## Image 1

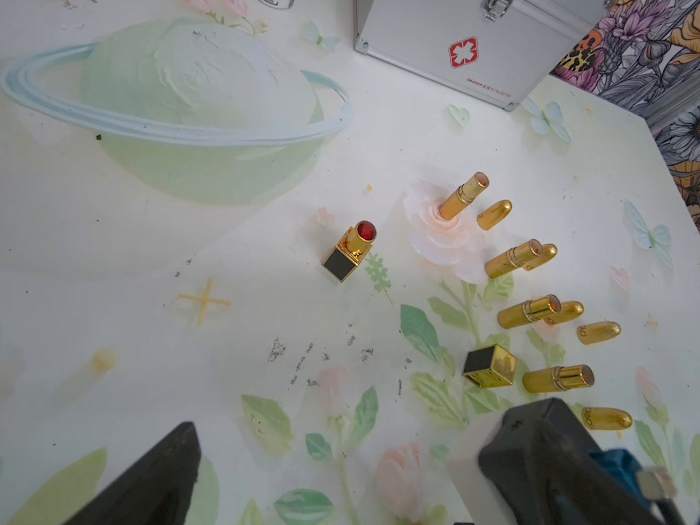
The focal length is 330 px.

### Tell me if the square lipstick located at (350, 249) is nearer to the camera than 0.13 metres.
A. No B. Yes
A

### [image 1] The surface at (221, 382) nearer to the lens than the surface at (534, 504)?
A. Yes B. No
B

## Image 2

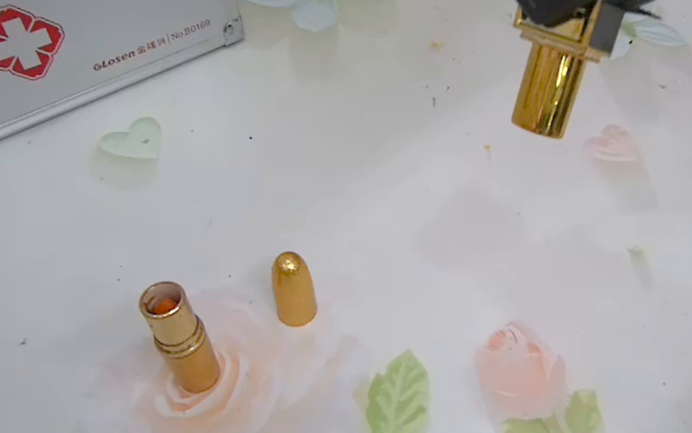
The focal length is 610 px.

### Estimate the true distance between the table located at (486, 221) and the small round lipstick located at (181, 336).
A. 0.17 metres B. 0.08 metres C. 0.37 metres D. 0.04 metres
A

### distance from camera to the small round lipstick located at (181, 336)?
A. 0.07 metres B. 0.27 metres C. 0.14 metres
B

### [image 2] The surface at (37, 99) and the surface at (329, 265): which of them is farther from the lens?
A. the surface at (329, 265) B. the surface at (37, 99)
B

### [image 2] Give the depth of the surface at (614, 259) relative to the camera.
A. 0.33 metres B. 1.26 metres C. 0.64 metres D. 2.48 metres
A

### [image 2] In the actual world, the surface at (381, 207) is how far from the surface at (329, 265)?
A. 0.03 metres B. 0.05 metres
B

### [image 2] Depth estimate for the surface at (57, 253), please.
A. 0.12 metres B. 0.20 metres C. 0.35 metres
C

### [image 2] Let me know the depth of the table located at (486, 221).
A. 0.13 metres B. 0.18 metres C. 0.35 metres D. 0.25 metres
C

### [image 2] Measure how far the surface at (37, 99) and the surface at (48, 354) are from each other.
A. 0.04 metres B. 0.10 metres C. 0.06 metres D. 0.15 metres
D

